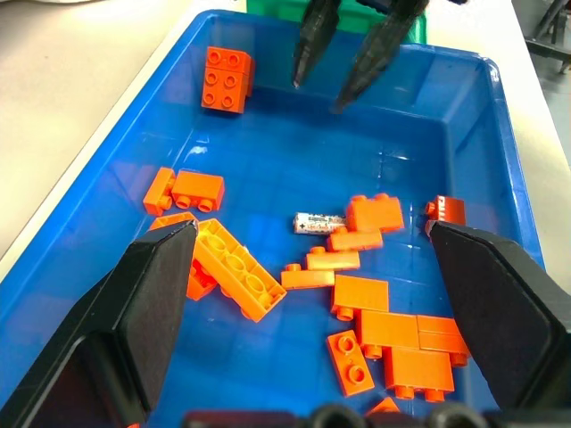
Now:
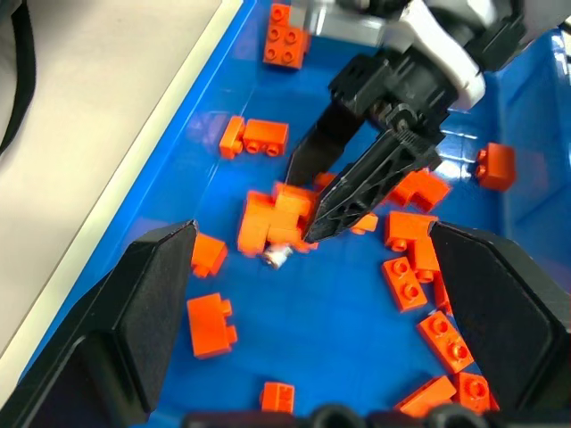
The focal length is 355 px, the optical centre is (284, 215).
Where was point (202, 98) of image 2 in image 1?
[118, 151]
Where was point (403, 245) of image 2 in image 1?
[350, 314]
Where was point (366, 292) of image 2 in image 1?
[308, 374]
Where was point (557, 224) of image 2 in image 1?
hidden
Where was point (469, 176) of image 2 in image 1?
[419, 231]
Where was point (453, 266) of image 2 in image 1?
on the gripper
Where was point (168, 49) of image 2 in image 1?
[98, 90]
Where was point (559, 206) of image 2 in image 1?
hidden
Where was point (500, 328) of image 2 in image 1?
on the gripper
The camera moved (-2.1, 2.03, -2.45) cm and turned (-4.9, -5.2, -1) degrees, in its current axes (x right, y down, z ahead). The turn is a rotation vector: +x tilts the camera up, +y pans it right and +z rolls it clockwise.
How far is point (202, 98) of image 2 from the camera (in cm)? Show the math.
Match in image 1: (118, 151)
Lens distortion: small
Corrected for the turn = (118, 151) rotated by (4.9, 5.2, 1) degrees = (154, 119)
Parallax in x = 154 - 202 = -48 px
Pixels from centre = 154 - 284 = -130 px
Depth = (focal length × move right - pixels from centre × move ahead) / parallax = (355 × (-2.1) - (-130) × (-2.45)) / (-48) = (-745.5 - 318.5) / (-48) = -1064 / (-48) = 22.2 cm
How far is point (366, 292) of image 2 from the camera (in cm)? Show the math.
Match in image 1: (308, 374)
Lens distortion: small
Corrected for the turn = (308, 374) rotated by (4.9, 5.2, 1) degrees = (337, 341)
Parallax in y = 341 - 292 = 49 px
Pixels from centre = 341 - 215 = 126 px
Depth = (focal length × move down - pixels from centre × move ahead) / parallax = (355 × 2.03 - 126 × (-2.45)) / 49 = (720.65 - (-308.7)) / 49 = 1029.35 / 49 = 21.0 cm
